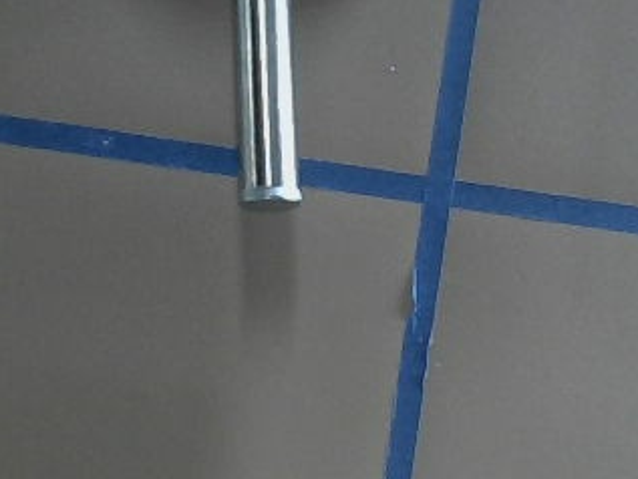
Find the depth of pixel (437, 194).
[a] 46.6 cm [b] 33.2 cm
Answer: [b]
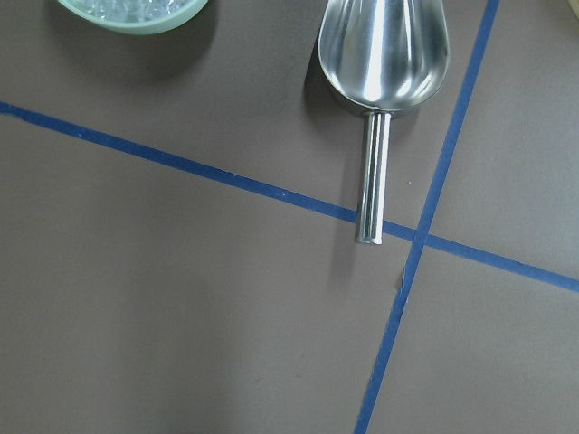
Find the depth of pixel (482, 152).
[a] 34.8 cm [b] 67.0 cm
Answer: [a]
